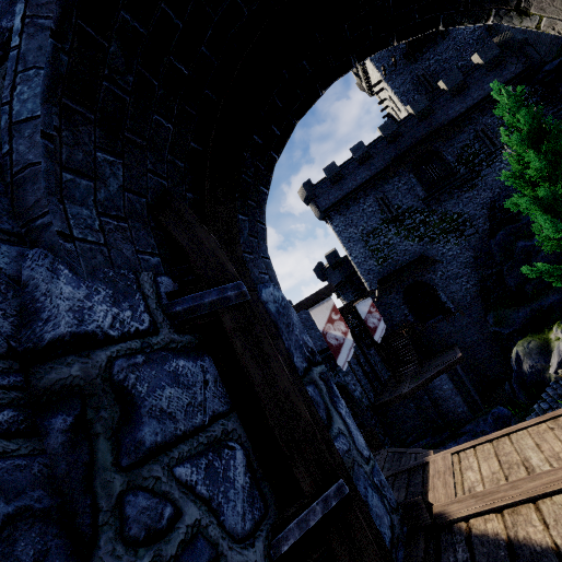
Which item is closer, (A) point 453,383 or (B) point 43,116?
(B) point 43,116

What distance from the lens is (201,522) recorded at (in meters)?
1.26

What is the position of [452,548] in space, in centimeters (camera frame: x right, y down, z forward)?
(113, 178, 231)

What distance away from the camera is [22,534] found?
3.24 feet

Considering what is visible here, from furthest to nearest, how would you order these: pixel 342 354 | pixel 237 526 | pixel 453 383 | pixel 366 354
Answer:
1. pixel 366 354
2. pixel 453 383
3. pixel 342 354
4. pixel 237 526

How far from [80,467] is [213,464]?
1.72 feet

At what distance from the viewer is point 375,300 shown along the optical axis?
104 feet

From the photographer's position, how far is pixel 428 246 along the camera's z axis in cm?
3099

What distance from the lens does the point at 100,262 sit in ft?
5.04

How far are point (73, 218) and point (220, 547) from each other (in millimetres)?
1453

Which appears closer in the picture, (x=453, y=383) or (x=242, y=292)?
(x=242, y=292)

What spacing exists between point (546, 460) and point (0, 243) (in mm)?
5046

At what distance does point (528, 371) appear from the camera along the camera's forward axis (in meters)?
21.2

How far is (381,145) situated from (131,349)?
35.0 meters

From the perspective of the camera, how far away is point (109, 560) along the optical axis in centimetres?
106

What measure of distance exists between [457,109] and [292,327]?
1351 inches

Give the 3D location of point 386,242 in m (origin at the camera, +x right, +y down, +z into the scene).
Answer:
(9.62, -3.52, 32.39)

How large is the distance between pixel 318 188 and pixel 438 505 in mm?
33911

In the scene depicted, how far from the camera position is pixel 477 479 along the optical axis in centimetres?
402

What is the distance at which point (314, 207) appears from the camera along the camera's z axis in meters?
34.9

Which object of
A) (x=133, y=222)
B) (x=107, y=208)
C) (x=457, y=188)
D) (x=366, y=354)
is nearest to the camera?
(x=107, y=208)

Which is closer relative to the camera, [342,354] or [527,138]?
[527,138]

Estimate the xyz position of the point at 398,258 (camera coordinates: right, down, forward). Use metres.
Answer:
(10.57, -1.99, 31.93)
